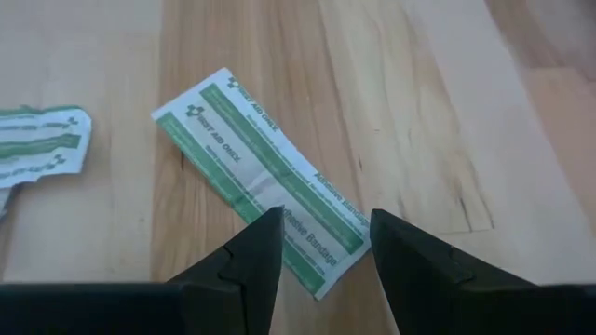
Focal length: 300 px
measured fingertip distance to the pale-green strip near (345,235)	0.8 cm.
